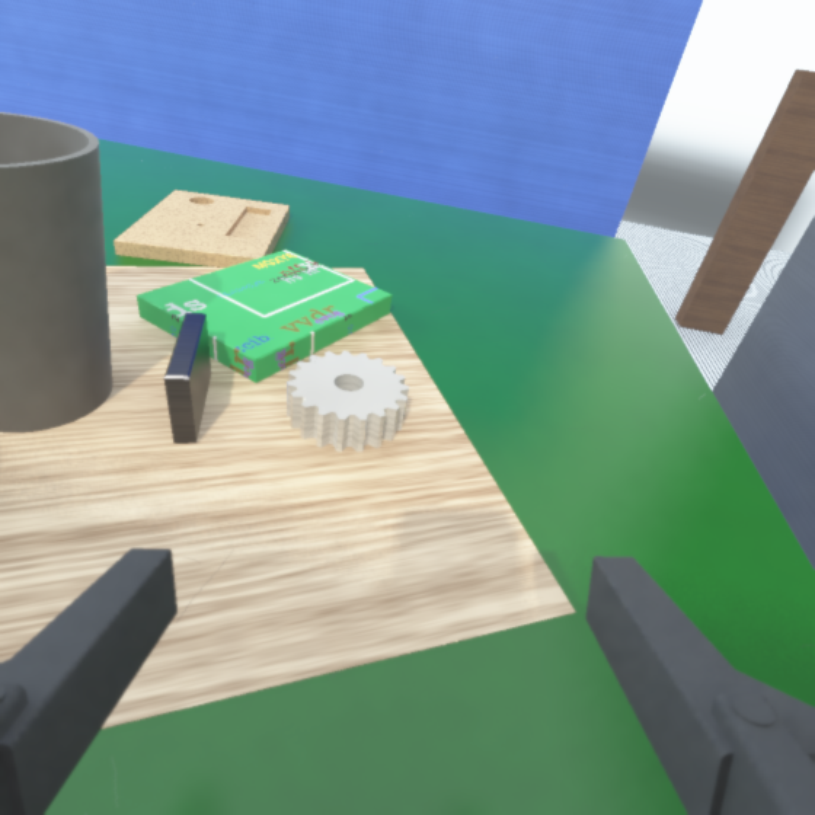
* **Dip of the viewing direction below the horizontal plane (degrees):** 36
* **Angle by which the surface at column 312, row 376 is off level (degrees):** 0
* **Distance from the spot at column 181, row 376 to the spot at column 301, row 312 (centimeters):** 10.9
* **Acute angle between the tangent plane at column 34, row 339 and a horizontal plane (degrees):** 83
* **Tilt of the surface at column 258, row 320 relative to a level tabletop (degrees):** 0
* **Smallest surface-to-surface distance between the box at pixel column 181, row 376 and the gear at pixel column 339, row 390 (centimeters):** 3.7
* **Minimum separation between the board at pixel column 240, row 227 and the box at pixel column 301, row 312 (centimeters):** 0.5
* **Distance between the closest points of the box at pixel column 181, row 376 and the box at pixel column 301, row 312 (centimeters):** 0.9
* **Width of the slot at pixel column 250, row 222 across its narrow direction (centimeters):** 2.1
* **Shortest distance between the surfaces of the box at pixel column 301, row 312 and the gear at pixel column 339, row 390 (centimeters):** 1.9
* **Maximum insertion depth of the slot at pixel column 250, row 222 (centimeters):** 0.5
